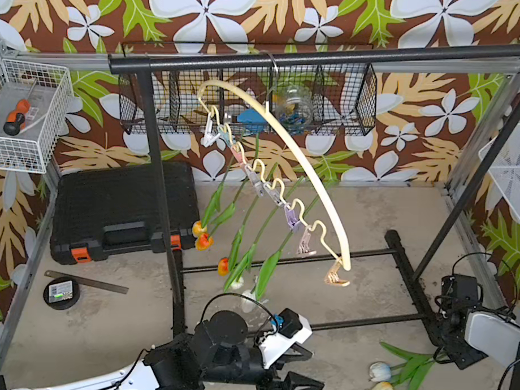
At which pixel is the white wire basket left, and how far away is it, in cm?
(9, 116), 81.8 cm
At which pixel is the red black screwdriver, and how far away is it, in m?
(14, 124), 0.810 m
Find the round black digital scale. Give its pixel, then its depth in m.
(60, 294), 0.977 m
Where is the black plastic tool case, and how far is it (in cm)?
(103, 209), 106.8 cm
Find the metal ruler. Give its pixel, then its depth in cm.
(96, 284), 101.8 cm
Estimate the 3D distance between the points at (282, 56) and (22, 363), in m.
0.828
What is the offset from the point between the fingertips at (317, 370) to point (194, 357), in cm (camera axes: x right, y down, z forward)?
-19.4, -5.1, -9.4
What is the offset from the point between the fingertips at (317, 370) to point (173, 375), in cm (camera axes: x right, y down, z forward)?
-22.2, -2.9, -10.3
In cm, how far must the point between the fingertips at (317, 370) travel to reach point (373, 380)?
24.9
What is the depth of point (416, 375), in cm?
86.7
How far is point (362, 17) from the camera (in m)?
0.889
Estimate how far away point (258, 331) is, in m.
0.616
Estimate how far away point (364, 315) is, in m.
0.969
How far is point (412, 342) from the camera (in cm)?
93.0
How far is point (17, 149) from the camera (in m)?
0.787
